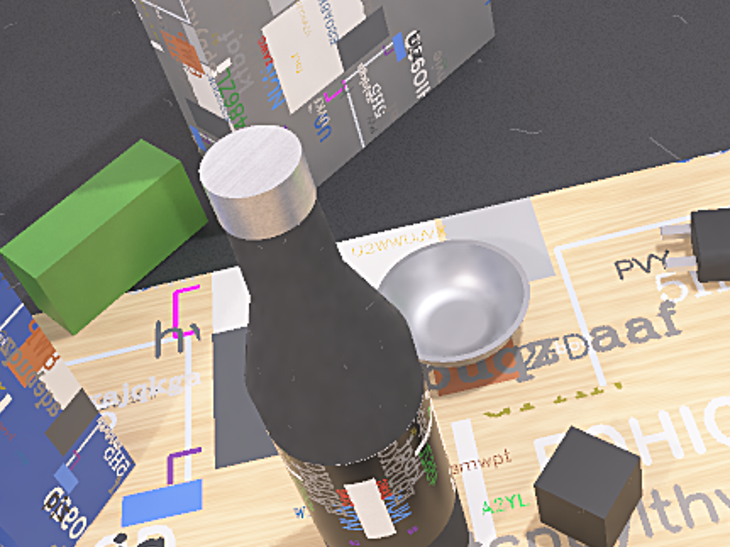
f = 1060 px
From the camera's point of view, is the cube near (588,490) or the charger near (720,244) farther away? Tell me briefly. My answer is the charger.
From the camera, how far is point (107,312), in mm? Tell me briefly. Somewhere near 600 mm.
Straight-line distance, point (671,434) to the cube near (588,490), in mm? Tell me briefly. Straight line: 67 mm.
How far does the camera sit from the block near (105,236), in mm? Tell me briefly. 579 mm.
How far is point (671,434) from me, looking through this camera, in mm? Tell me briefly. 474 mm.
How far off is point (114,207) from whoever took this picture, in mm? Tell me briefly. Maybe 581 mm.
Now find how far the charger near (720,244) is from the block near (105,236). [mm] Tell me briefly. They're about 322 mm apart.
